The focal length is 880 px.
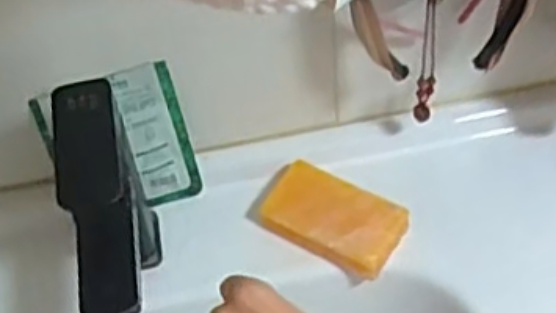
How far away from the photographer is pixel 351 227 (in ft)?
2.276

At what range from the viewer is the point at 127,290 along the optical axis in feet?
1.880

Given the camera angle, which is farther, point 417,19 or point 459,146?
point 459,146

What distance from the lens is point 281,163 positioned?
29.37 inches

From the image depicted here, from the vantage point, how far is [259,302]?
45.9cm

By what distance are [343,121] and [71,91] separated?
0.853 ft

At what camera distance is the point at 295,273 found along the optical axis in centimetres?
72.7

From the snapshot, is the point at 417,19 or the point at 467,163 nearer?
the point at 417,19

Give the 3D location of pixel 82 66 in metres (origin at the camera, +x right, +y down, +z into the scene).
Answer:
(-0.154, -0.071, 0.685)

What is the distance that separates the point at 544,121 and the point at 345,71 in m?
0.178

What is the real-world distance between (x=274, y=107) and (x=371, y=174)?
10.1cm

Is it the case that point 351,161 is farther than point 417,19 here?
Yes

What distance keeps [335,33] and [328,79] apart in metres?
0.045

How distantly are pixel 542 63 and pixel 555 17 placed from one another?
0.042 m

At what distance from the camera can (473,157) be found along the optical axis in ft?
2.475

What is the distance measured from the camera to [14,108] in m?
0.673

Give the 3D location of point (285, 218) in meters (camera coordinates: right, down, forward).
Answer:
(0.006, 0.050, 0.706)

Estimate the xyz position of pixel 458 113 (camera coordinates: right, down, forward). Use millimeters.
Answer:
(156, -37, 761)

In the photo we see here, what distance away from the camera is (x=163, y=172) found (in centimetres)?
72.4

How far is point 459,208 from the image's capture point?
732mm

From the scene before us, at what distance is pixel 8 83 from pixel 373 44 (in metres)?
0.277
